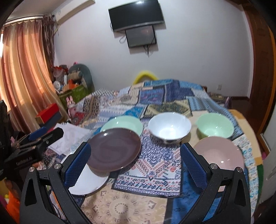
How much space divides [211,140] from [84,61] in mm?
1991

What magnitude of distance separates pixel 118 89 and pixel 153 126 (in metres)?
1.497

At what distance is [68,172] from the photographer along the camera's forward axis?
6.4cm

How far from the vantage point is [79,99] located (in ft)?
4.912

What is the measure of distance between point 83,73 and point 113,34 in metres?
0.783

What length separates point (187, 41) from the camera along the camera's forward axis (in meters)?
1.113

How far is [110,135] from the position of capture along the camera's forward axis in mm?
396

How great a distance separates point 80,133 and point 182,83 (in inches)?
33.69

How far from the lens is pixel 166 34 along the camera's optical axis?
1.134 m

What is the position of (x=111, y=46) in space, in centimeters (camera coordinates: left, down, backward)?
(35.8, -103.9, -136.2)

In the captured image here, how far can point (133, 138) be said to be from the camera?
1.167 ft

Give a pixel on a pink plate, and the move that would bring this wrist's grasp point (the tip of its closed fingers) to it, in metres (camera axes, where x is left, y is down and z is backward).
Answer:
(219, 153), offset (-0.232, 0.072, -0.084)

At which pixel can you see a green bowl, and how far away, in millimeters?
(214, 124), 323 millimeters

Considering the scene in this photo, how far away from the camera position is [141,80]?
1575 mm

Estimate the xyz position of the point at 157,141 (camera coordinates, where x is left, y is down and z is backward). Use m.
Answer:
(-0.076, 0.091, -0.348)

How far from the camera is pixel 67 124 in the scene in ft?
2.533

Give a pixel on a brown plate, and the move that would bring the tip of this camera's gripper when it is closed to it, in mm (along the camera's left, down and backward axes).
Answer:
[114,148], offset (72, 81, -215)

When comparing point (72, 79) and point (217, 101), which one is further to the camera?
point (72, 79)

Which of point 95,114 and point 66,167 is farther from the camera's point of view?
point 95,114

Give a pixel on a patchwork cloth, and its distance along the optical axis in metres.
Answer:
(155, 165), 0.259 metres

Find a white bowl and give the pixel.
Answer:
(169,126)

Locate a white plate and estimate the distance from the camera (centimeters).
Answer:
(88, 180), 25.5 centimeters

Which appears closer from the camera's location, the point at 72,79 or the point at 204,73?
the point at 204,73
